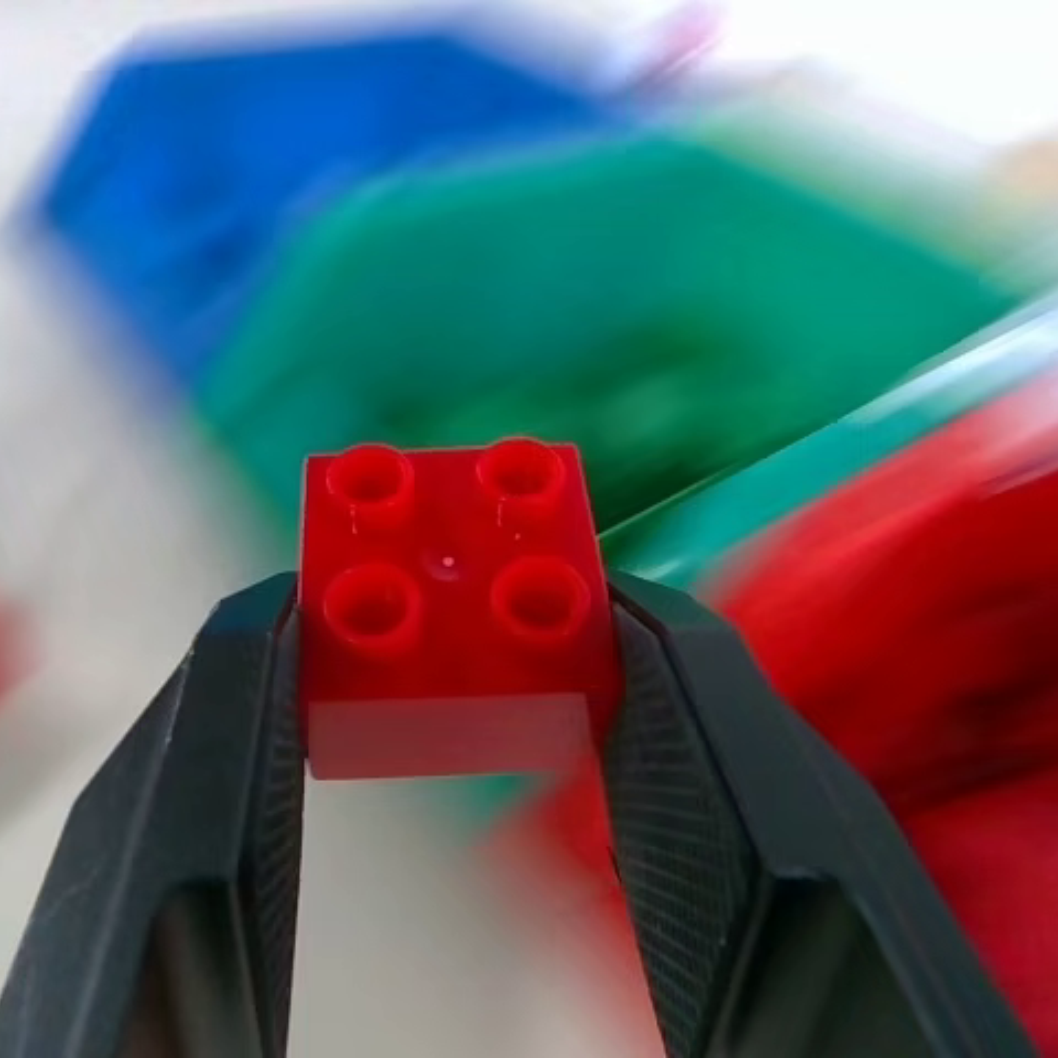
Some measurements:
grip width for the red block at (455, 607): 0.031 m
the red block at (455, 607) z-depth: 0.088 m
